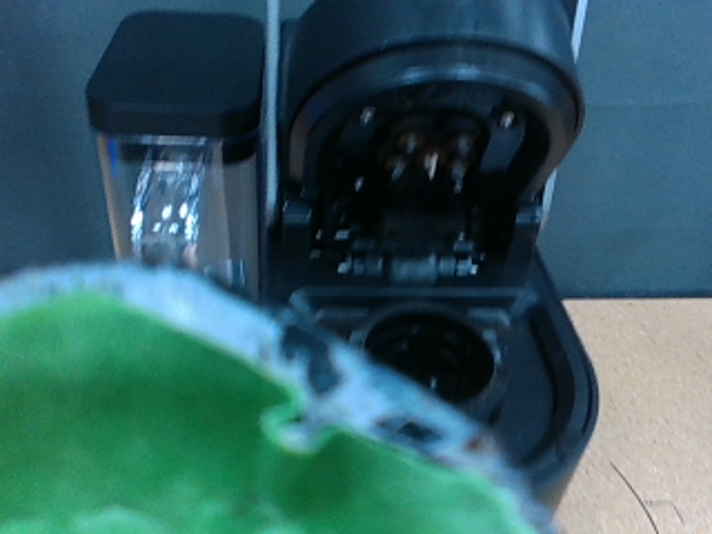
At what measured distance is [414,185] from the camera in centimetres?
25.5

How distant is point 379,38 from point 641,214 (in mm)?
548

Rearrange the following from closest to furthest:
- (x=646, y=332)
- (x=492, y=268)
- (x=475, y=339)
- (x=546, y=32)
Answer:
(x=546, y=32), (x=475, y=339), (x=492, y=268), (x=646, y=332)

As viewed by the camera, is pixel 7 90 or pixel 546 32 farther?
pixel 7 90

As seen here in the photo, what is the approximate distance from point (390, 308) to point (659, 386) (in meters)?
0.442

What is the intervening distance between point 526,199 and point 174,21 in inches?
8.75

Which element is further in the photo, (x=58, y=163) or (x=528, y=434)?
(x=58, y=163)

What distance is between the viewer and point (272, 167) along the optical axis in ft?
0.869

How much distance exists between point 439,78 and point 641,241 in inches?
21.99

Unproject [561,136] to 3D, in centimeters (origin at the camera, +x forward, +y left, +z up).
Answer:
(23.4, -6.7, 4.4)

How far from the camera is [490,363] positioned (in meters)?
0.249

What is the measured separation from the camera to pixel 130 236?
328 mm

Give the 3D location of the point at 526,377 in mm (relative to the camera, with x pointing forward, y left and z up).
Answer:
(253, -59, -41)

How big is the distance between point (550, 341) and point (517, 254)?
45 millimetres

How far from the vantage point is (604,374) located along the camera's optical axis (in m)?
0.619

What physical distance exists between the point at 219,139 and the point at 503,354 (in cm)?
15.8

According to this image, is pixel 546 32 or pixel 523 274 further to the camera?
pixel 523 274

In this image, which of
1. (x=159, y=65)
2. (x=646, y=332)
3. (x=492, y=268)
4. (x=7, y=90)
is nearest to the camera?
(x=492, y=268)

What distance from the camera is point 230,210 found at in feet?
1.107

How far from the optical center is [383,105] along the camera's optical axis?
0.226 m

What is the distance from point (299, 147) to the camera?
9.31 inches

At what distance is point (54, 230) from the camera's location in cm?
59.9

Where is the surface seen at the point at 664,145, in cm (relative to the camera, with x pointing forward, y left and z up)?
(64.4, -27.9, 11.3)
